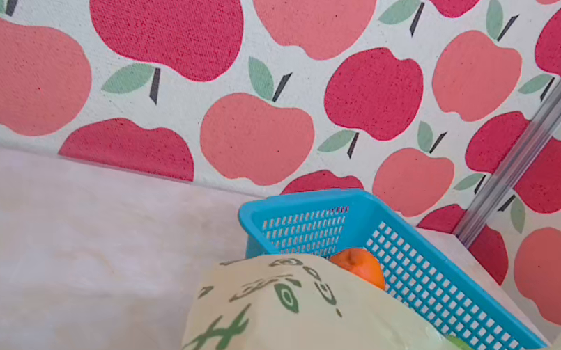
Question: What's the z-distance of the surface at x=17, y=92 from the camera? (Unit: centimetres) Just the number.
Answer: 56.4

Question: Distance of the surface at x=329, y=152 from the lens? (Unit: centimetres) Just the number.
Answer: 78.3

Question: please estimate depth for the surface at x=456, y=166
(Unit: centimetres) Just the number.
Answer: 91.1

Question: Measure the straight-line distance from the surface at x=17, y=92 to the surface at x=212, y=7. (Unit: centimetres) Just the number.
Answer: 25.1

